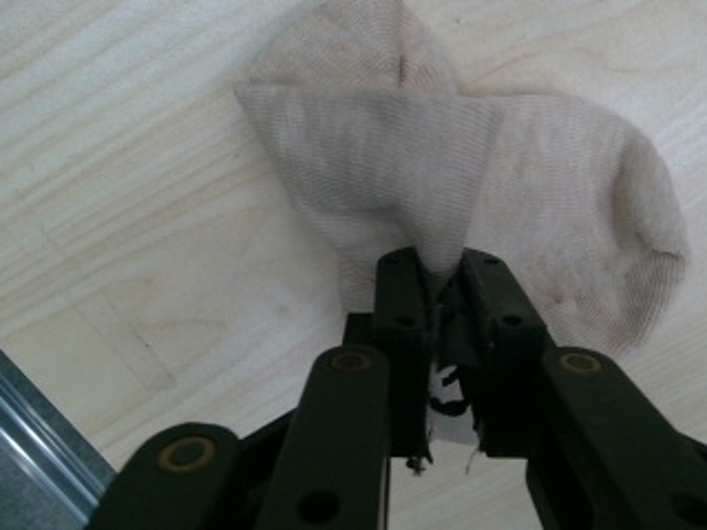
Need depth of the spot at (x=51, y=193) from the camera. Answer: Depth: 5.2 in.
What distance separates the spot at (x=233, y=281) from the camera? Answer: Estimated at 5.5 in.
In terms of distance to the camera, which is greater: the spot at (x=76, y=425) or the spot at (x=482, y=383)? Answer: the spot at (x=76, y=425)
